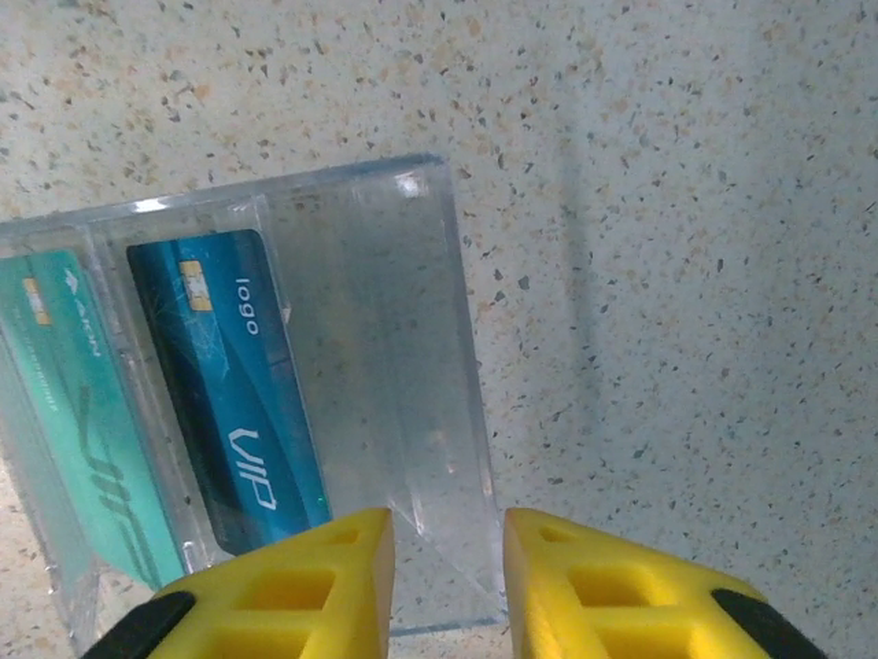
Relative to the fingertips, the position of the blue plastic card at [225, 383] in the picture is higher.
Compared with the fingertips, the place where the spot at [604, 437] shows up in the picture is higher.
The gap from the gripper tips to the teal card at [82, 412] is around 91 mm.
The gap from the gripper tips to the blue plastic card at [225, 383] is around 58 mm.
